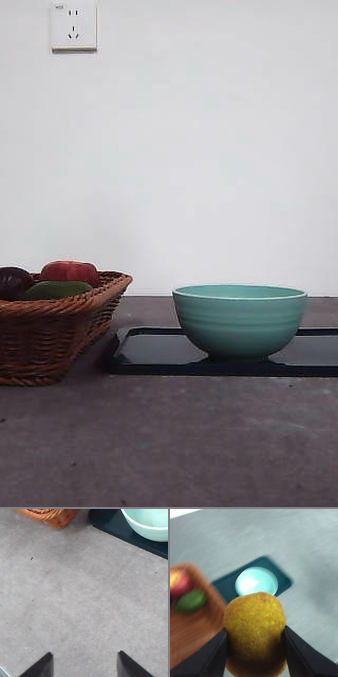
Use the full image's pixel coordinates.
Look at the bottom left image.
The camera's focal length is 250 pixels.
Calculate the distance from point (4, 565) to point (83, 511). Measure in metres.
0.159 m
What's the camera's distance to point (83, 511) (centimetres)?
42.5 cm
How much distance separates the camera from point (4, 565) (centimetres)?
42.1 cm
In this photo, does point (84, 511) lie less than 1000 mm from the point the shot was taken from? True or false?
true
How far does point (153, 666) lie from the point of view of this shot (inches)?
11.3 in
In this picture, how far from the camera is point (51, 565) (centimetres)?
39.3 cm
